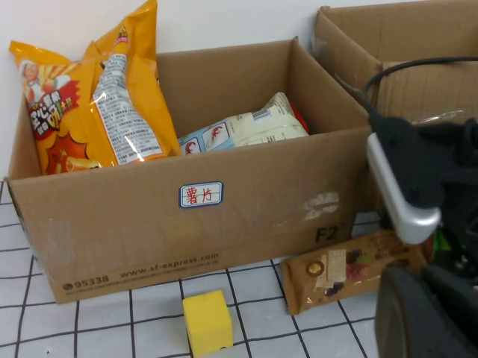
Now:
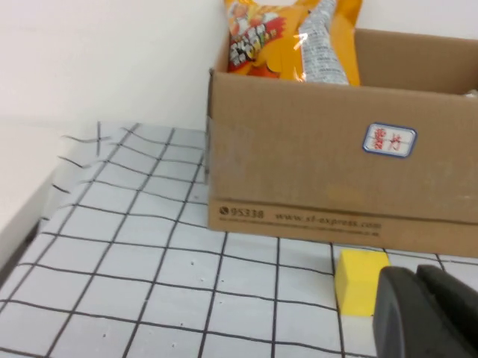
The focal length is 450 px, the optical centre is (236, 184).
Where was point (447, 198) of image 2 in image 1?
[264, 222]
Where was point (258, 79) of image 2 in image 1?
[58, 175]
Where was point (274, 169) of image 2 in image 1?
[104, 243]
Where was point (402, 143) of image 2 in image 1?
[213, 193]
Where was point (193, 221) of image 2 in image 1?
[41, 298]
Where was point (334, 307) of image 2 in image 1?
[187, 352]
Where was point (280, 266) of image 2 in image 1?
[134, 324]
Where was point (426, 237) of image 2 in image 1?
[258, 252]
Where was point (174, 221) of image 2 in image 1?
[21, 307]
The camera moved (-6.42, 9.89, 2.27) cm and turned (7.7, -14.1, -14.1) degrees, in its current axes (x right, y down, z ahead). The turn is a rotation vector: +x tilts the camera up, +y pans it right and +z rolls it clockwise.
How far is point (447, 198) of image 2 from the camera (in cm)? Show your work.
Match in image 1: (264, 222)
Lens distortion: small
Without the rotation = (264, 222) rotated by (-7.7, 14.1, 14.1) degrees = (361, 307)
Shift in y = 307 − 198 = 109 px
Pixels from centre = 307 − 184 = 123 px
Depth = (focal length × move down − pixels from centre × move ahead) / shift = (450 × 9.89 − 123 × 2.27) / 109 = (4450.5 − 279.21) / 109 = 4171.29 / 109 = 38.3 cm
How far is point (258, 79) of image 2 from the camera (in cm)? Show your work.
Match in image 1: (58, 175)
Lens distortion: small
Without the rotation = (58, 175) rotated by (-7.7, 14.1, 14.1) degrees = (176, 207)
Shift in y = 207 − 79 = 128 px
Pixels from centre = 207 − 184 = 23 px
Depth = (focal length × move down − pixels from centre × move ahead) / shift = (450 × 9.89 − 23 × 2.27) / 128 = (4450.5 − 52.21) / 128 = 4398.29 / 128 = 34.4 cm
